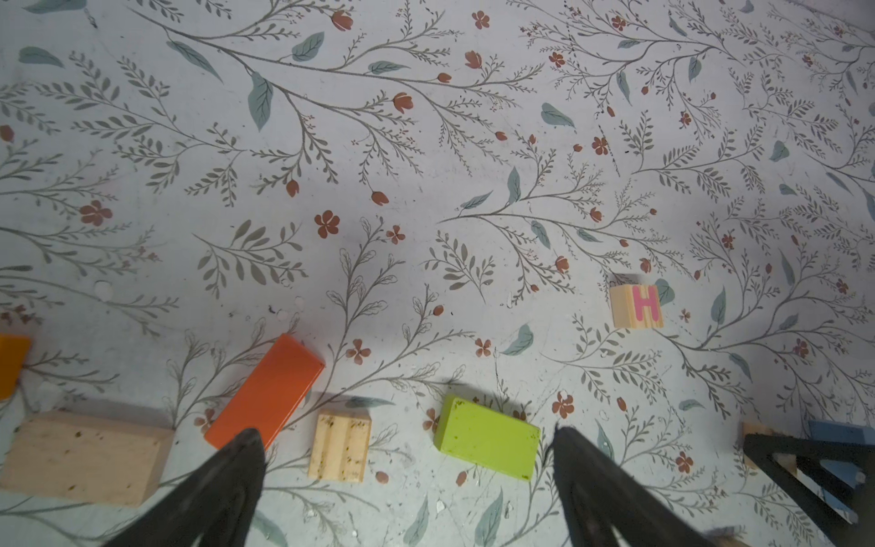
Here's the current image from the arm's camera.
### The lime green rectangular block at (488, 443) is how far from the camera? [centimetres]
18

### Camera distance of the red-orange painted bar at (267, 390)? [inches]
7

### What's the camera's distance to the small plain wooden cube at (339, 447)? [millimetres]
168

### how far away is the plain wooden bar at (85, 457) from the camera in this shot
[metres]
0.14

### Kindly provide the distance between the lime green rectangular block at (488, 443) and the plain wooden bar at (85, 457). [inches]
8

